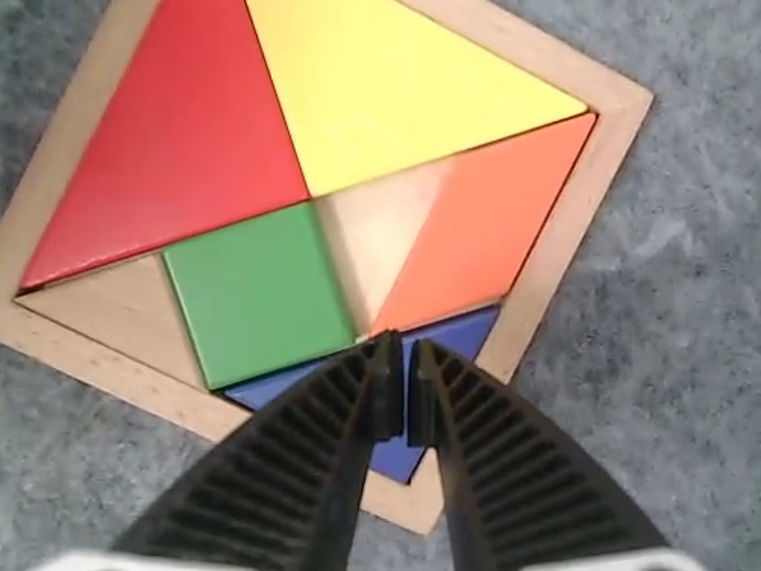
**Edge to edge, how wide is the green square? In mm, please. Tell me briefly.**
The width across the green square works out to 36 mm.

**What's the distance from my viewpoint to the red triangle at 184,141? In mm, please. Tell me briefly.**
From the lens, the red triangle at 184,141 is about 166 mm away.

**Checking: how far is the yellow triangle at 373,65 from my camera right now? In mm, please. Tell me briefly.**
Looking through the camera, the yellow triangle at 373,65 is about 165 mm away.

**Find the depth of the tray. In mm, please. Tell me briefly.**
The range from the camera to the tray is 172 mm.

